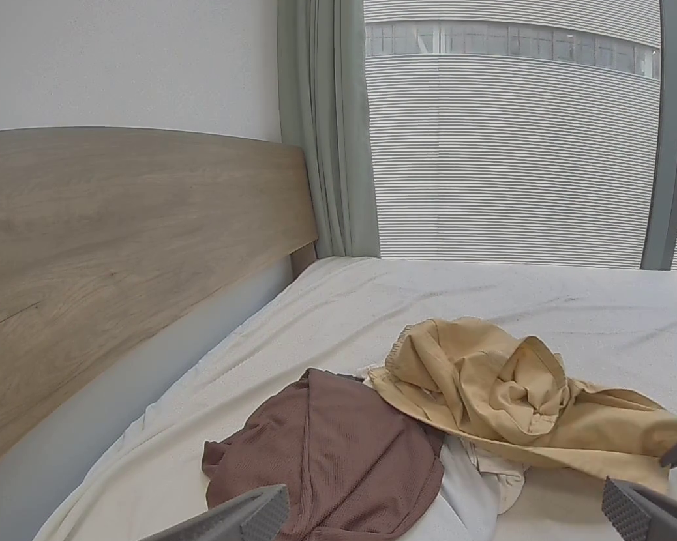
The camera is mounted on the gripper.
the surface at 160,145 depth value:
27.6 inches.
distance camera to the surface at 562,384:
15.2 inches.
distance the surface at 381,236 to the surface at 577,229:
36.2 inches.
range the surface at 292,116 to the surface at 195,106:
23.2 inches.
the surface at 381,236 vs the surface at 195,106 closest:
The surface at 195,106.
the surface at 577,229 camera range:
51.2 inches.
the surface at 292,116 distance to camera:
54.8 inches.
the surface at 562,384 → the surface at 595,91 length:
57.9 inches.
